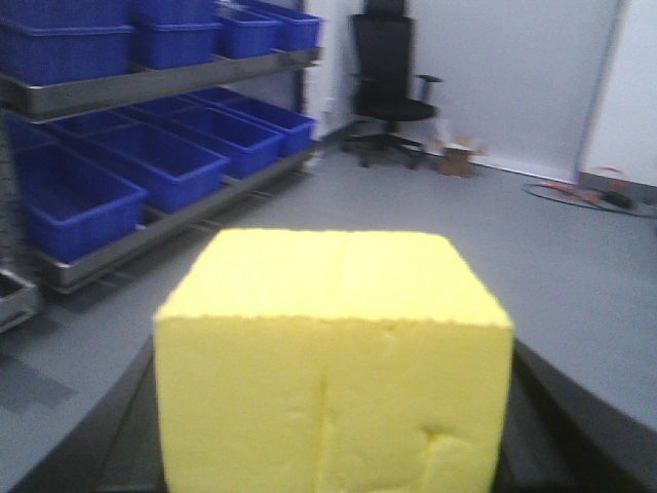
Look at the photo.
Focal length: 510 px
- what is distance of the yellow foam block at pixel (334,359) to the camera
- ~7.7 cm
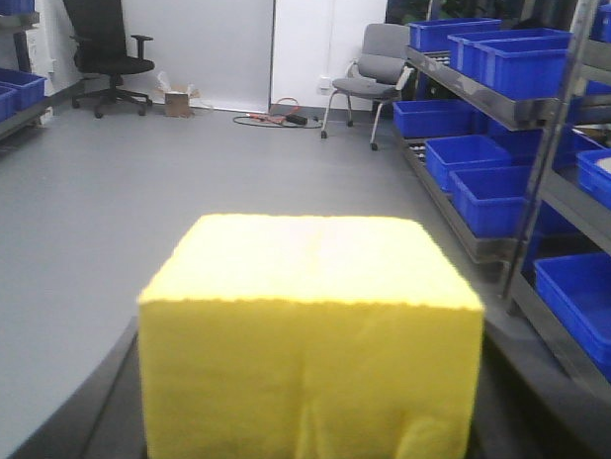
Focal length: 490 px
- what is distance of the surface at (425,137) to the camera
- ~319.2 cm
